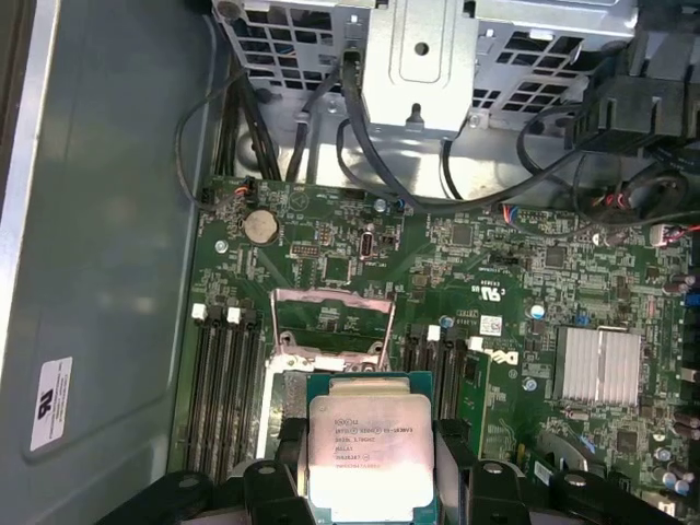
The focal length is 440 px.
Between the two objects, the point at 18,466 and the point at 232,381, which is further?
the point at 232,381

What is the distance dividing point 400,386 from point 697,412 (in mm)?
214

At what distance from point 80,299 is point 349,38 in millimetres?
171

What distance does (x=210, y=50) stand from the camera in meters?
0.264

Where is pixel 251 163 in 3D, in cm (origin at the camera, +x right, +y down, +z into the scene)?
(-6.3, -6.8, 28.5)

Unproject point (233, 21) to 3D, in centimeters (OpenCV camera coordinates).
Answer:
(-5.6, -12.2, 21.3)

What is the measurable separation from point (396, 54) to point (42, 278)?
0.162 meters

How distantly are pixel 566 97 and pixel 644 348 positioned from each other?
0.515 ft

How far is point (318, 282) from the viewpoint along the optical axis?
26.5 cm

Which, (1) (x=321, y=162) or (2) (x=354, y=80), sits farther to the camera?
(1) (x=321, y=162)

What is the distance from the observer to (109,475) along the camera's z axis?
0.200m

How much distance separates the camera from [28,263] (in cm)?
13.0

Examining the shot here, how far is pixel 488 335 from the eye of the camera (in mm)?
261

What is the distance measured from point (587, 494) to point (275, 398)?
0.621ft

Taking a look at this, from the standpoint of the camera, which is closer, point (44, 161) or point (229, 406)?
point (44, 161)

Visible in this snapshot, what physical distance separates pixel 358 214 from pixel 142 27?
0.144m

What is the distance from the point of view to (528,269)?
0.860 ft

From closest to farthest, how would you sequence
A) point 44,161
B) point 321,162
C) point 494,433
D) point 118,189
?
point 44,161, point 118,189, point 494,433, point 321,162

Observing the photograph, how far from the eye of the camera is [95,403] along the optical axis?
18.1 centimetres

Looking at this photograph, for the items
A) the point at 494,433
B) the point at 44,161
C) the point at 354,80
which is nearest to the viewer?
the point at 44,161

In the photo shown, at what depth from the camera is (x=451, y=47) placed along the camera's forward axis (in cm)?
18.9

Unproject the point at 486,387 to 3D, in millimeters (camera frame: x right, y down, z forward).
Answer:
(72, 63, 225)

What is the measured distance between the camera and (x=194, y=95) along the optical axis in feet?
0.805
